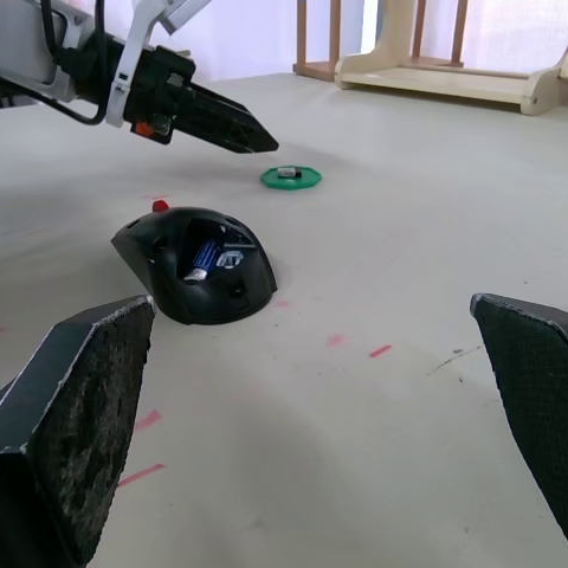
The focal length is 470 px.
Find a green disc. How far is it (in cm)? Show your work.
Position in the image: (277, 178)
Edge pixels: (260, 178), (321, 178)
Size in the image = 321 - 260 = 61 px
Actual size ≈ 4.8 cm
Distance = focal length × actual size / size in the image = 470 × 4.8 / 61 = 37.0 cm
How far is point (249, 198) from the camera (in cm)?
34.0
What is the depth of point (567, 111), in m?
0.578
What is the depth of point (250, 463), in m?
0.144
